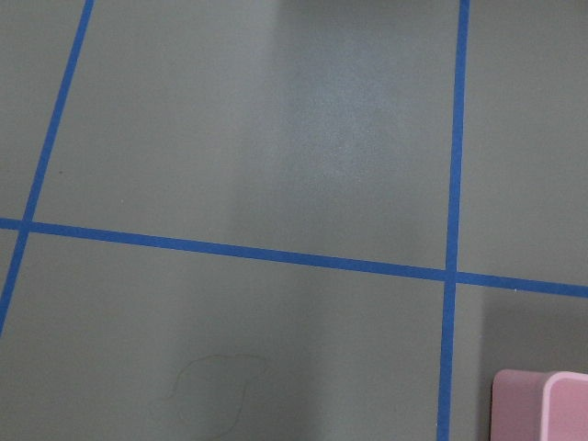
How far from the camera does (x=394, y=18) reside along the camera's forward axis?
0.438 m

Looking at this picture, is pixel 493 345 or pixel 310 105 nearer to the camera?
pixel 493 345

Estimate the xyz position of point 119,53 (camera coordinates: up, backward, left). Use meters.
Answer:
(0.173, -0.444, 0.184)

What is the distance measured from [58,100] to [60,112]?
0.046ft

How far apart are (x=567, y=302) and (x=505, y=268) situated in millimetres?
58

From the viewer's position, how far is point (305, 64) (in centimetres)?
43.2

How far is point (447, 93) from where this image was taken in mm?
418

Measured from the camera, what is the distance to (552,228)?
385 millimetres

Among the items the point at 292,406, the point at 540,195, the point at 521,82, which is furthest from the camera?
the point at 521,82

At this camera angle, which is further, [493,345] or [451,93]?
[451,93]

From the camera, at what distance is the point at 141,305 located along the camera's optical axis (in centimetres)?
38.6

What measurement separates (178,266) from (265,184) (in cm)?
11.1

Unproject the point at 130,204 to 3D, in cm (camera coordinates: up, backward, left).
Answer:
(1.4, -40.7, 15.8)

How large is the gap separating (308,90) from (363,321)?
0.229 metres

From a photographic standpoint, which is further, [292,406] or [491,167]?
[491,167]

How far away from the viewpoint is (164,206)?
405 mm

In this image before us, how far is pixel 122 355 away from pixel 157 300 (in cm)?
5.5

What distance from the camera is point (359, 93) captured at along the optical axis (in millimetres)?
422

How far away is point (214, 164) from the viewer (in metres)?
0.412

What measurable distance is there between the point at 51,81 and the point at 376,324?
16.02 inches

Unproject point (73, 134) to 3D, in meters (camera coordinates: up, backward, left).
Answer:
(0.085, -0.427, 0.222)

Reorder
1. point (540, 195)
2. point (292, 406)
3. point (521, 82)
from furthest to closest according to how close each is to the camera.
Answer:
point (521, 82) → point (540, 195) → point (292, 406)

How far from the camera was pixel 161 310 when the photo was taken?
384mm
